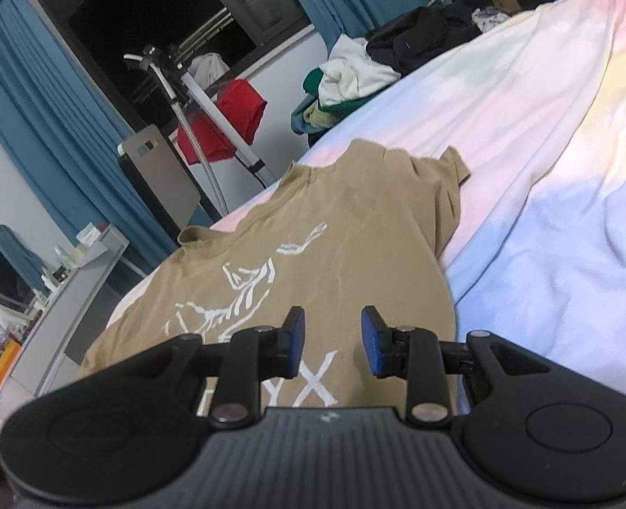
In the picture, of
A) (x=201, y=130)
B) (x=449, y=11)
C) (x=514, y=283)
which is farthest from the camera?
(x=201, y=130)

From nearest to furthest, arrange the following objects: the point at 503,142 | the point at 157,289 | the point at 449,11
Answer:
the point at 503,142 < the point at 157,289 < the point at 449,11

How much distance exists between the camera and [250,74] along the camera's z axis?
4.734 feet

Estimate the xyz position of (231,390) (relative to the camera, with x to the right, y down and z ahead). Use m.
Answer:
(-0.018, 0.029, 0.068)

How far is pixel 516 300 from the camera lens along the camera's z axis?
0.167 metres

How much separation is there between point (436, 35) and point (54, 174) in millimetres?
2022

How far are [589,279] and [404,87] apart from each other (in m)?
0.433

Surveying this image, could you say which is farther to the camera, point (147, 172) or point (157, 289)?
point (147, 172)

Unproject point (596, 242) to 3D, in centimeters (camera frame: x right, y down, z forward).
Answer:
(16.5, -0.4, 15.0)

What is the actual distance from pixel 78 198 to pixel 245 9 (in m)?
1.367

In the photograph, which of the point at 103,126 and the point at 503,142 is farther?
the point at 103,126

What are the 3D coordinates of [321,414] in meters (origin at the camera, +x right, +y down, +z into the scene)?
(0.001, 0.030, 0.059)

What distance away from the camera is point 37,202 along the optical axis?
1.575 meters

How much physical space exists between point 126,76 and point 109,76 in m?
0.106

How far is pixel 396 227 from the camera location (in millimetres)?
243

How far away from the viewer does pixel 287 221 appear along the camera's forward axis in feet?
1.278

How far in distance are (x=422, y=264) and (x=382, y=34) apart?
1093 millimetres

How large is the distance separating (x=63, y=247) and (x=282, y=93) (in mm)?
1536

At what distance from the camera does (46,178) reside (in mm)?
1528

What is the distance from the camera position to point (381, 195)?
0.272 meters

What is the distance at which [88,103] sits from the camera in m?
1.347

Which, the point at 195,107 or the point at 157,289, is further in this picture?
the point at 195,107

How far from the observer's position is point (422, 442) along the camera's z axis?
0.167 feet
